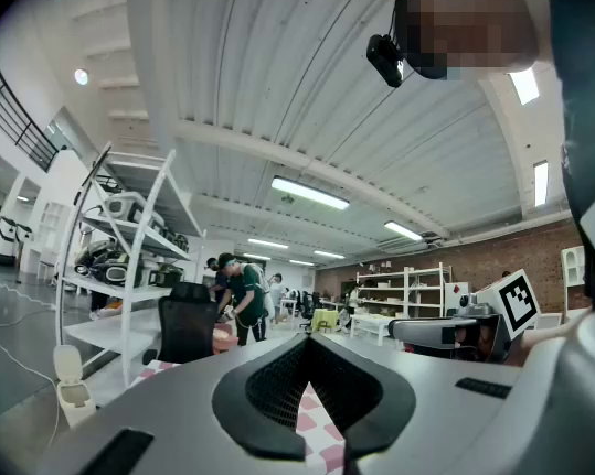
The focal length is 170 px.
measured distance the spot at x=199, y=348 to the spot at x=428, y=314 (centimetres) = 481
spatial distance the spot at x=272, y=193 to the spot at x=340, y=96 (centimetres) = 214
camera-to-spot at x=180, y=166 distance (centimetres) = 230
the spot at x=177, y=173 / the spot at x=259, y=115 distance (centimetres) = 170
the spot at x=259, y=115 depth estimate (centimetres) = 164
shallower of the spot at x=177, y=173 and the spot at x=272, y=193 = spot at x=177, y=173
